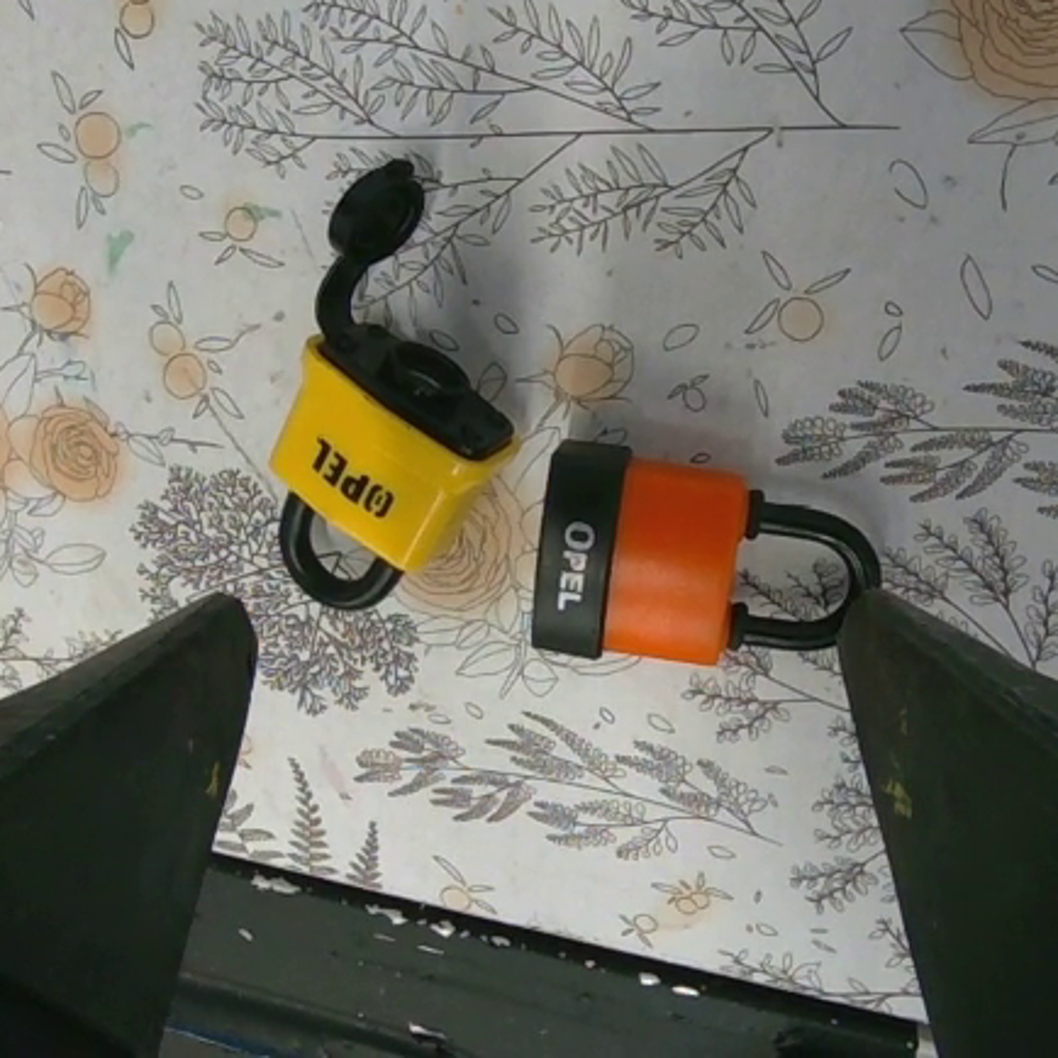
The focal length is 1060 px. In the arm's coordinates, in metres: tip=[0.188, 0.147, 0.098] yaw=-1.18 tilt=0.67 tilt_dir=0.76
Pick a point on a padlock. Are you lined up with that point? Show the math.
Padlock: at (652, 522)
Going straight down, the gripper lands at: (652, 483)
Offset right in the image ~ 0.001 m
Offset up in the image ~ -0.008 m
Image right, in the arm's axes = (cos(yaw), sin(yaw)) = (cos(-1.18), sin(-1.18)) = (0.381, -0.925)
Image up, in the arm's axes = (-sin(yaw), cos(yaw)) = (0.925, 0.381)
Move = offset right * image right + offset up * image up = 0.001 * (0.381, -0.925) + (-0.008) * (0.925, 0.381) = (-0.007, -0.004) m
New position = tip + move = (0.188, 0.147) + (-0.007, -0.004) = (0.181, 0.143) m
Length of the move = sqrt((-0.007)**2 + (-0.004)**2) = 0.008 m
Lined up (within 0.02 m)? 0.008 < 0.02, so yes
